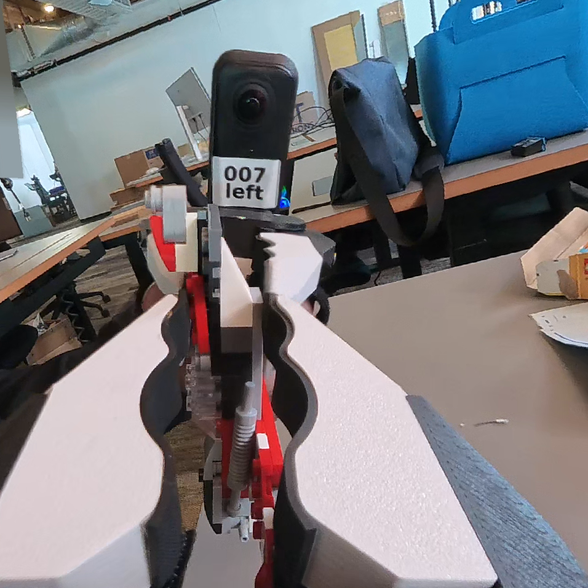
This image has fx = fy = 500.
Give me the depth of the model at <260, 468>. Reply in plain English. Answer: Around 13.8 centimeters.
farther from camera: the spot at pixel <565, 480> or the spot at pixel <368, 507>? Reply in plain English. Answer: The spot at pixel <565, 480> sits farther back.
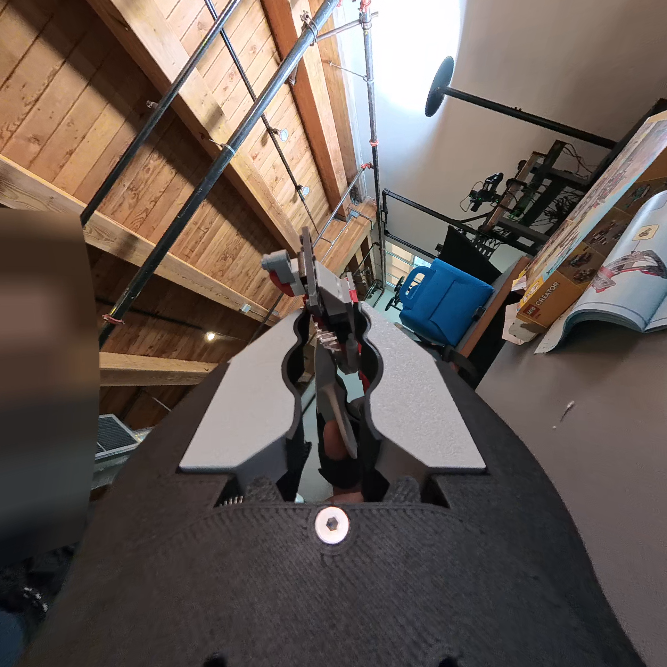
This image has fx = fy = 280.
Give me the depth of the spot at pixel <239, 334>. Reply in plain English. Answer: Around 487.4 centimeters.
farther from camera: the blue bag at <444, 299> or the open instruction booklet at <620, 285>? Reply in plain English. Answer: The blue bag sits farther back.
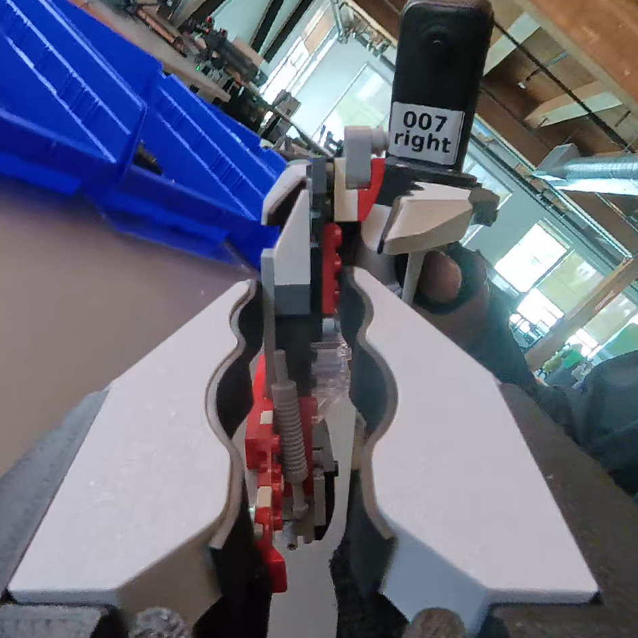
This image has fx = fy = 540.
Give me the depth of the model at <298, 397>. Reply in plain English. Answer: Around 14.8 centimeters.
farther from camera: the spot at pixel <99, 363> or the spot at pixel <310, 200>? Reply in plain English. Answer: The spot at pixel <99, 363> sits farther back.
